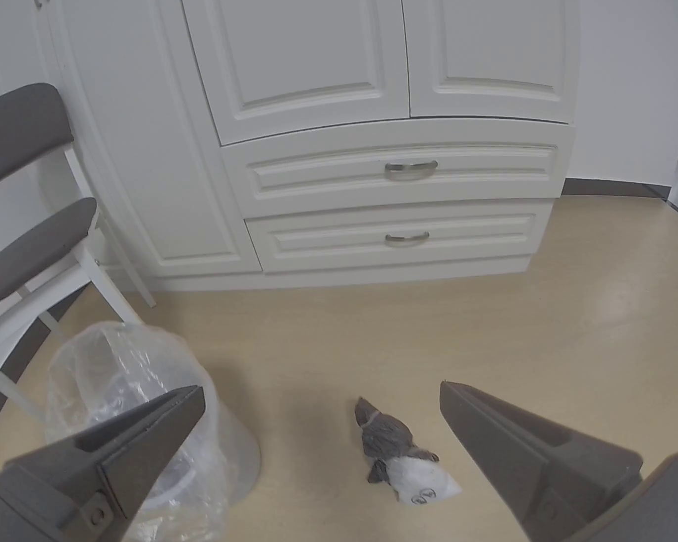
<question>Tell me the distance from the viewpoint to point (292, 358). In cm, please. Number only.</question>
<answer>58.9</answer>
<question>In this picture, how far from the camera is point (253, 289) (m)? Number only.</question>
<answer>0.785</answer>
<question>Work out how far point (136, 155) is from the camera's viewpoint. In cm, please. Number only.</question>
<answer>48.1</answer>
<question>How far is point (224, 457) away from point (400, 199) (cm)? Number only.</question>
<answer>54.8</answer>
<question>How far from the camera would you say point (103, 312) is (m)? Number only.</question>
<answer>0.752</answer>
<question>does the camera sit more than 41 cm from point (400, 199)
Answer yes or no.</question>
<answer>Yes</answer>
